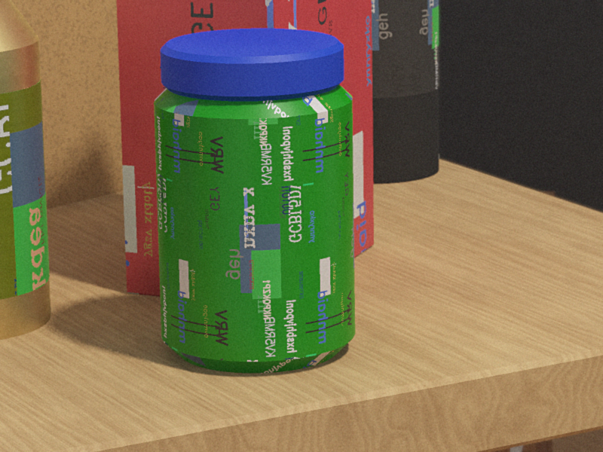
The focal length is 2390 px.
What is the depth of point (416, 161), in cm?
109.9
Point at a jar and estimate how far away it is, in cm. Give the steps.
Pixel: (255, 200)
Endpoints: (252, 28), (256, 372)
Apparent size = √((256 - 252)² + (372 - 28)²) = 344 px
Real size ≈ 12.1 cm
Depth = focal length × real size / apparent size = 2390 × 12.1 / 344 = 84.1 cm
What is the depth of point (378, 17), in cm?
107.7
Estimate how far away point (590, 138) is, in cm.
356.6
